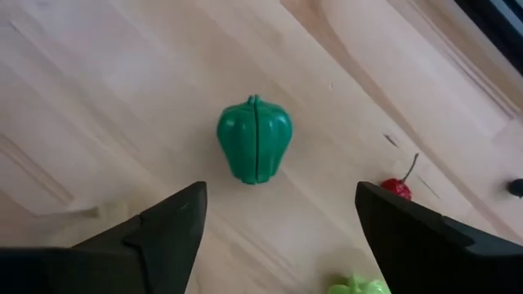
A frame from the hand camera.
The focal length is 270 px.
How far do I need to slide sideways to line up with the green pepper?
left by 1.6 cm
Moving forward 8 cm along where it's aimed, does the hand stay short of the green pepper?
no
